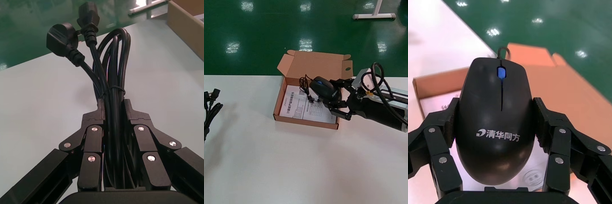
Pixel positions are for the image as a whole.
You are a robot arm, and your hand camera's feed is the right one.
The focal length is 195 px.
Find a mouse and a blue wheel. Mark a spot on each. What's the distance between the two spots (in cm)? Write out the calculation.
Mouse: pixel (494, 124), depth ≈ 12.6 cm
Blue wheel: pixel (500, 72), depth ≈ 14.8 cm
Offset across the image ≈ 3.6 cm
Depth offset = 14.8 - 12.6 = 2.2 cm
Straight-line distance = sqrt(offset across the image^2 + depth offset^2) = sqrt(3.6^2 + 2.2^2) = 4.2 cm
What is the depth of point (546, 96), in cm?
36.2
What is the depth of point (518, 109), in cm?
13.5
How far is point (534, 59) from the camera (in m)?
0.45
